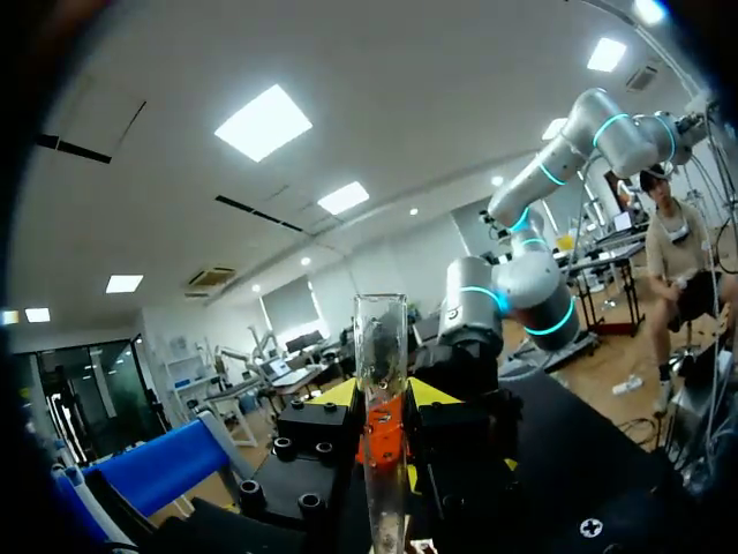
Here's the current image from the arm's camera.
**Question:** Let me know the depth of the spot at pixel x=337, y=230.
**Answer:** 395.5 centimetres

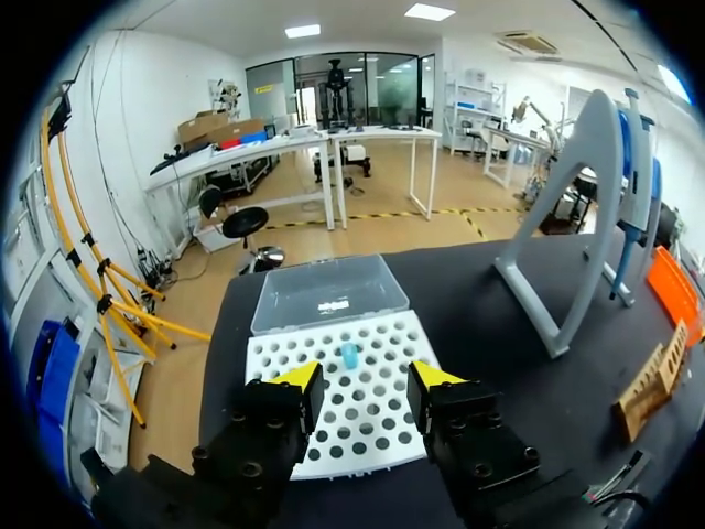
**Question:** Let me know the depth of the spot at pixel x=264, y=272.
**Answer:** 31.1 centimetres

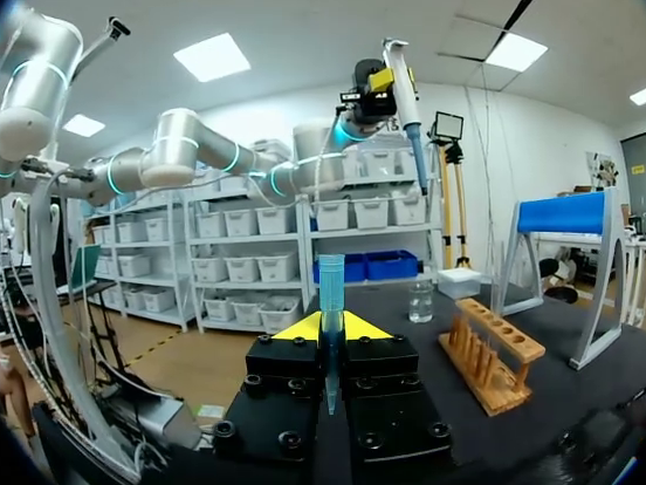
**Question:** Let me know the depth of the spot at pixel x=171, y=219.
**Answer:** 214.8 centimetres

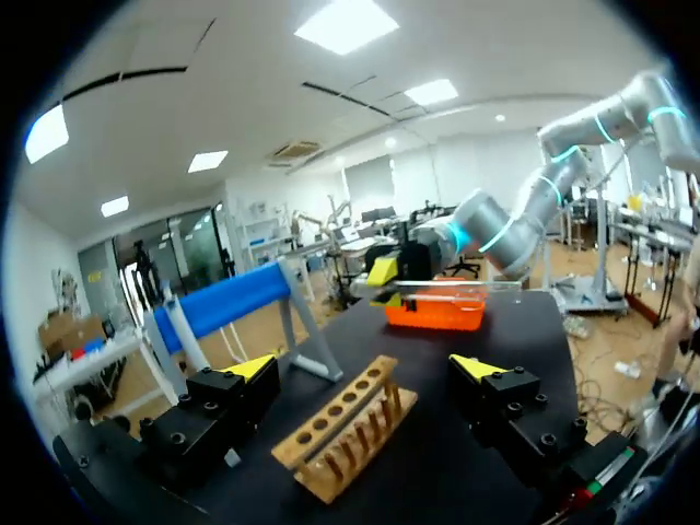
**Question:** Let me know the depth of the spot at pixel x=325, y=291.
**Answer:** 372.0 centimetres

